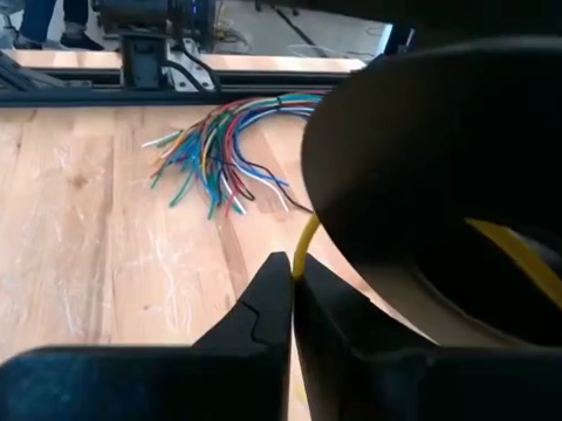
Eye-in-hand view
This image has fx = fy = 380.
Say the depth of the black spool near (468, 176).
0.064 m.
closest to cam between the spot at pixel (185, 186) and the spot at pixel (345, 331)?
The spot at pixel (345, 331).
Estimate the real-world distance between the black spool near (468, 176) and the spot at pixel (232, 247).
0.259 m.
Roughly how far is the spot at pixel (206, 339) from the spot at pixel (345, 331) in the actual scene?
0.023 m.
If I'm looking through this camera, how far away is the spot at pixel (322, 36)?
3.140 m.
